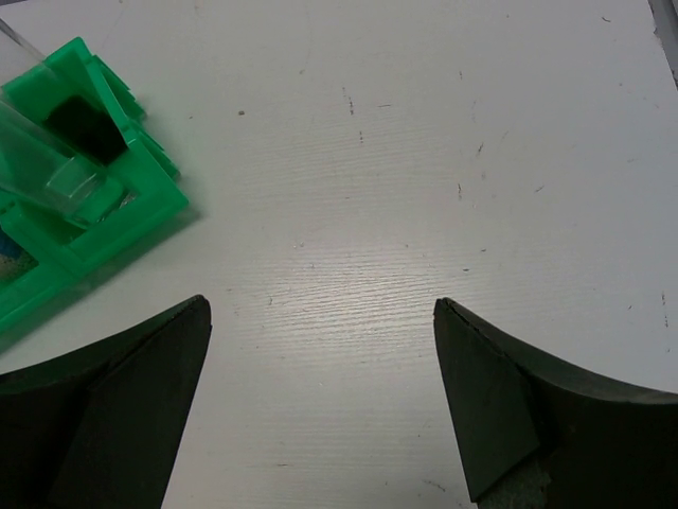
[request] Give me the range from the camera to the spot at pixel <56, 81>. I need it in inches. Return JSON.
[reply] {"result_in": 15.0}
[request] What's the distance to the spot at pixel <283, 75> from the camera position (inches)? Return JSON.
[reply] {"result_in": 16.6}
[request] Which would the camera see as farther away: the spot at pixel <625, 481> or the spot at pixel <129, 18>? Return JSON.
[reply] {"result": "spot at pixel <129, 18>"}
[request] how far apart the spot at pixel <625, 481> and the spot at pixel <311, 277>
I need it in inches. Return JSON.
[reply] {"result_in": 12.1}
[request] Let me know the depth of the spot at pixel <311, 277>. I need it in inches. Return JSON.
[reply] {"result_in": 14.0}
